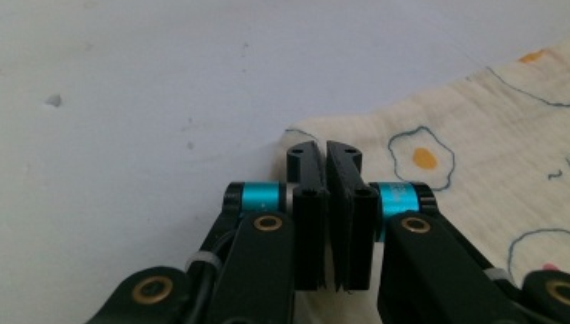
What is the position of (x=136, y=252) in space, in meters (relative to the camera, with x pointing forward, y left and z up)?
(0.106, 0.047, -0.029)

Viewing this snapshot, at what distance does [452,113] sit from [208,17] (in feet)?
0.428

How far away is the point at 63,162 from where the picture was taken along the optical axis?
0.398ft

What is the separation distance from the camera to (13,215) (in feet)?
0.358

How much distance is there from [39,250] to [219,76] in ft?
0.307

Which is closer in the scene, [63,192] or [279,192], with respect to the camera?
[279,192]

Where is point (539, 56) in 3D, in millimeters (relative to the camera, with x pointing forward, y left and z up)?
(182, -142, 59)

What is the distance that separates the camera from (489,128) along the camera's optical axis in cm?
14.9

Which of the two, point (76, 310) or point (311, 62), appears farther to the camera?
point (311, 62)

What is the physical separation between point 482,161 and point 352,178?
8.6 cm

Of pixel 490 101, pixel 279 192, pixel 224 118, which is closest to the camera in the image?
pixel 279 192

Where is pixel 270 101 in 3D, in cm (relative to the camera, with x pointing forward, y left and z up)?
(14.6, 0.6, 2.7)

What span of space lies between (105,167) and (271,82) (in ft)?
0.252

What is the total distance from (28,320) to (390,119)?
0.470ft

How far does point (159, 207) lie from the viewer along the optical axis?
115 millimetres

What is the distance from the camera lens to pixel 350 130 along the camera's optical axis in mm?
141

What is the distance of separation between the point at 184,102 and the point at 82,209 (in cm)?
5.6

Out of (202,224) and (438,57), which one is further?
(438,57)

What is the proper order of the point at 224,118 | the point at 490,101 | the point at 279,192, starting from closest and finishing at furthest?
the point at 279,192 < the point at 224,118 < the point at 490,101

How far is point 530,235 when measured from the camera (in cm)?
12.2

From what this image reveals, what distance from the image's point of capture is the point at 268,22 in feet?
0.579

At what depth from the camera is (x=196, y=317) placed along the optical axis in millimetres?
55

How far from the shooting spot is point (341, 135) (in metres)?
0.139
